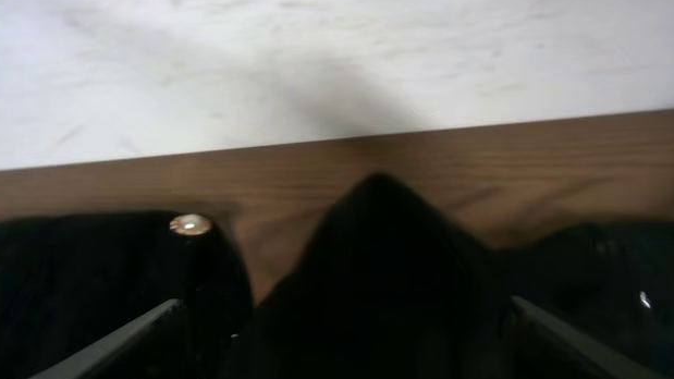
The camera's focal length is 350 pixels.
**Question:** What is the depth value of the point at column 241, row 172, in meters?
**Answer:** Around 0.317 meters.

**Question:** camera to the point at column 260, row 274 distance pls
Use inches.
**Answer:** Approximately 10.5 inches.

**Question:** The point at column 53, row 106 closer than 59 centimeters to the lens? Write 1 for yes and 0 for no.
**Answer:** 1

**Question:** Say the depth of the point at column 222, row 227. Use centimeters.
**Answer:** That's 29.0 centimeters.

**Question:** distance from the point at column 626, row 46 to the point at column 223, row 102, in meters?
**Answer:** About 0.304 meters.

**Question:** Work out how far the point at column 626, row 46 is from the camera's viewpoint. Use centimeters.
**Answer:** It's about 25.4 centimeters away.

